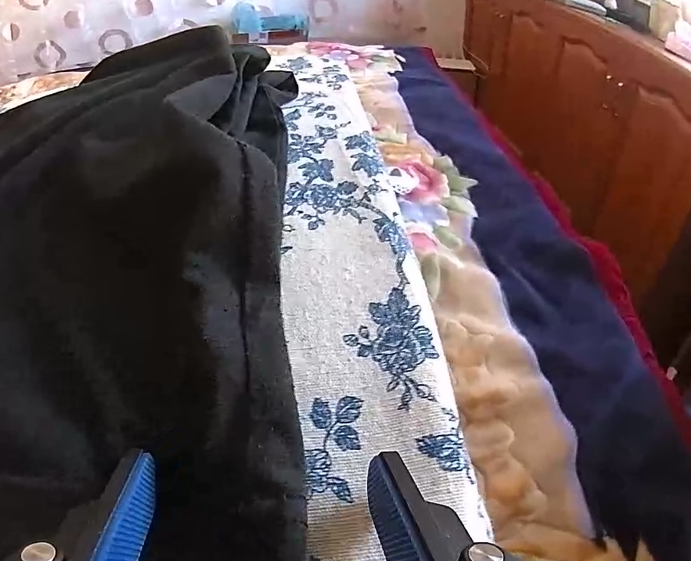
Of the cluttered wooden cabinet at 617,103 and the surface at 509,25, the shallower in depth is the cluttered wooden cabinet at 617,103.
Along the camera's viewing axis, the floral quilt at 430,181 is 0.763 metres out.
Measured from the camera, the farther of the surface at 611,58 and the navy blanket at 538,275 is the surface at 611,58.
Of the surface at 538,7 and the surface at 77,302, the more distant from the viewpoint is the surface at 538,7.
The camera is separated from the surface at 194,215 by 0.160 metres.
